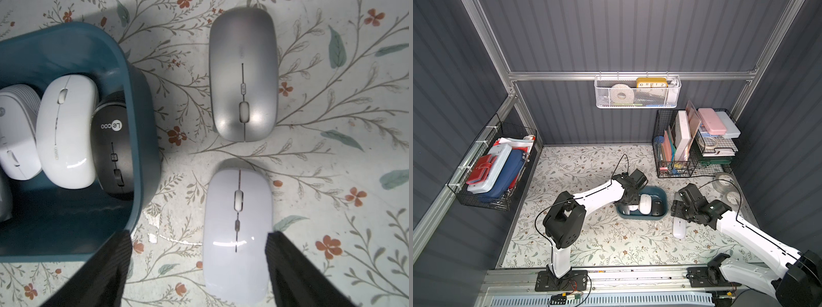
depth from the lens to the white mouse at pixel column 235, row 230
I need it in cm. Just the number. 15.9
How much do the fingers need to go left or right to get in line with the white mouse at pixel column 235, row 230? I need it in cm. 2.8 right
